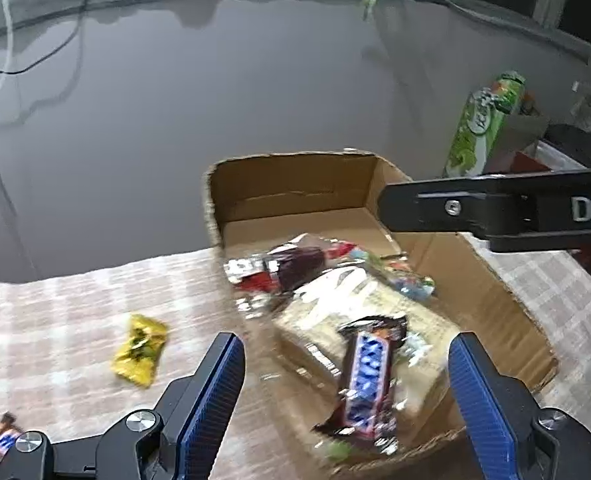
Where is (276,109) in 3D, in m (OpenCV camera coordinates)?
(-0.036, -0.228, 0.690)

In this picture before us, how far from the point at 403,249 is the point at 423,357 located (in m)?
0.140

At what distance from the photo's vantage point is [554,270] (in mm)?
363

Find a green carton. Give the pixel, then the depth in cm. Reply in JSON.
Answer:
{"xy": [483, 121], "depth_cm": 81.1}

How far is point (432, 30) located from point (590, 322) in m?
0.622

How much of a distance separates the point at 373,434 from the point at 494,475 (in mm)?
122

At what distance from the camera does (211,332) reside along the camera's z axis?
27.3 centimetres

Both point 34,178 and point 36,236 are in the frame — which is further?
point 36,236

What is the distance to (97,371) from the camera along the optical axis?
235mm

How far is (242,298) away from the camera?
0.293 m

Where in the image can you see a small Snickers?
[2, 439]

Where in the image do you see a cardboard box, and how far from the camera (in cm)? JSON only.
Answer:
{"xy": [287, 185], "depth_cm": 36.2}

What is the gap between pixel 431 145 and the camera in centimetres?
88.8

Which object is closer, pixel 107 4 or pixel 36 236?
pixel 107 4

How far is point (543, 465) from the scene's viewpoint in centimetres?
6.1

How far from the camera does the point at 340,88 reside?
709mm

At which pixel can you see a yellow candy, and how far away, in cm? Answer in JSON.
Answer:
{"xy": [140, 349], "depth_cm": 24.4}

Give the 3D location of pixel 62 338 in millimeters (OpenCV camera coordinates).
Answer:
(-165, 68, 248)

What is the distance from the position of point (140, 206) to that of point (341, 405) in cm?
61.4

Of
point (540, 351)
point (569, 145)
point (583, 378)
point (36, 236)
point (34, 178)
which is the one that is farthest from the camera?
point (569, 145)

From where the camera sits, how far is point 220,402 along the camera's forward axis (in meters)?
0.097
